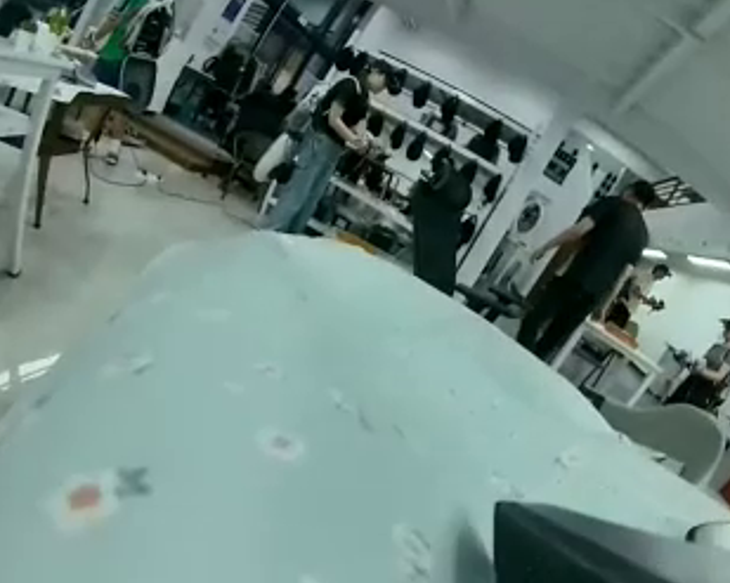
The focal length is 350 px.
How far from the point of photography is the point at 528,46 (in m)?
3.182

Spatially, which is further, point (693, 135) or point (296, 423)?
point (693, 135)

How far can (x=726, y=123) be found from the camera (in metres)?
1.918

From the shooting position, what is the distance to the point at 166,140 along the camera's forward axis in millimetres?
4108

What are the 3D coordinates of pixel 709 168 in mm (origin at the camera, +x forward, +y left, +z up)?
(2576, -3490, 1469)

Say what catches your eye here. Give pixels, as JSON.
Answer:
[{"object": "cloth", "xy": [230, 492]}]

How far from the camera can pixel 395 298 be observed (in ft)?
1.827

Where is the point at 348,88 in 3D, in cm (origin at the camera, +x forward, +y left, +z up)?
(241.0, 16.6, 141.0)

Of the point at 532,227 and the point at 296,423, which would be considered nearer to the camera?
the point at 296,423

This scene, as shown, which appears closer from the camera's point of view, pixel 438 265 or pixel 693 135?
pixel 438 265

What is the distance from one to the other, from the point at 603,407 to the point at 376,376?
1.086m

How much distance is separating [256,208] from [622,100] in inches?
147.39

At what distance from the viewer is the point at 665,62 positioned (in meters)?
1.769

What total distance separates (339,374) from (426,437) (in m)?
0.090

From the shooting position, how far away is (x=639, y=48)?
206.6cm

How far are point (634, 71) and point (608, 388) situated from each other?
305.7 cm

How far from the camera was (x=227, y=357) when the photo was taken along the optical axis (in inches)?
10.26

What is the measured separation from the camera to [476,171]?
299.8 cm
